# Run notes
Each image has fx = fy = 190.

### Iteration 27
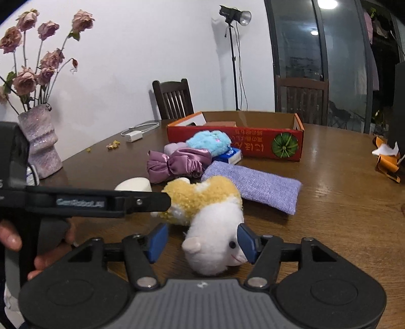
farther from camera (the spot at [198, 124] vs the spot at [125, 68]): the spot at [125, 68]
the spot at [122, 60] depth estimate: 75.4 cm
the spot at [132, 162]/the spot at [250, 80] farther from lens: the spot at [250, 80]
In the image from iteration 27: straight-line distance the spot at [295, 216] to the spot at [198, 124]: 45.2 cm
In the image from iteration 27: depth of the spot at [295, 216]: 22.8 cm

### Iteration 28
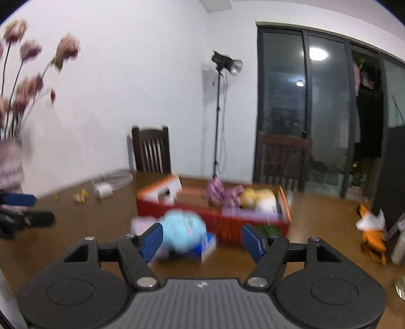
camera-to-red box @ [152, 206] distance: 38.6 cm
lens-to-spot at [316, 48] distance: 146.6 cm

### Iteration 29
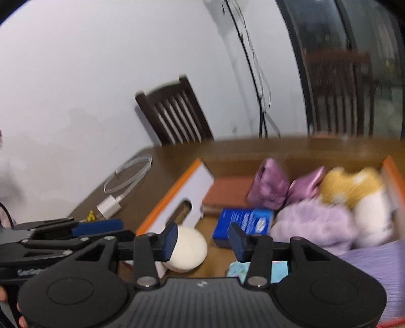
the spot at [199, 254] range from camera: 22.0 cm
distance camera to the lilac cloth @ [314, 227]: 17.3 cm
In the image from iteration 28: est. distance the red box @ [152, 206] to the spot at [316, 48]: 240.0 cm
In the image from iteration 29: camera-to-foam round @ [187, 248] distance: 21.7 cm
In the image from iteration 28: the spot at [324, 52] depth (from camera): 144.5 cm
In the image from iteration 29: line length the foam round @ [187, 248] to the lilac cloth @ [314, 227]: 14.9 cm
